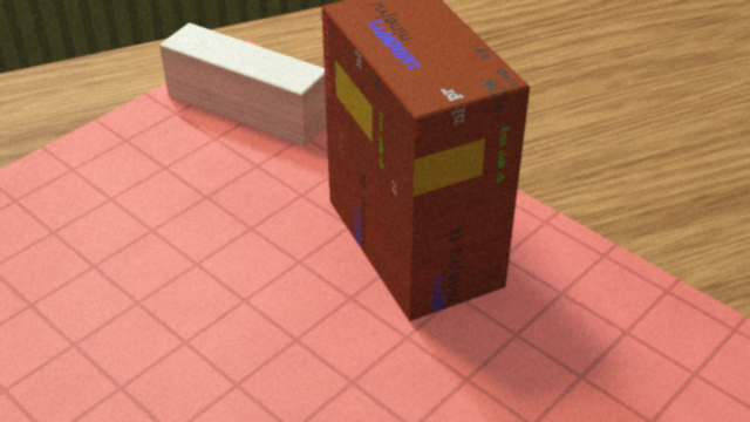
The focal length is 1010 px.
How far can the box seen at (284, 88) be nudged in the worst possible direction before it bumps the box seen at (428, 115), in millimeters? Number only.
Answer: 47
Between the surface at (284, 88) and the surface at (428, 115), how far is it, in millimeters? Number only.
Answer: 166
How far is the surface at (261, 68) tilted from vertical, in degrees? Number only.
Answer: 90
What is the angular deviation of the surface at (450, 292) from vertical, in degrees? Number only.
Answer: 0
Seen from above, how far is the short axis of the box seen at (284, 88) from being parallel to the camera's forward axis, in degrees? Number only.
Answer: 30
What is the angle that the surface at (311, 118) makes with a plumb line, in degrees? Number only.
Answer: 0
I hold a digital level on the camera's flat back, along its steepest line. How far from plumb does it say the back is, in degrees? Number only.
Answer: 42
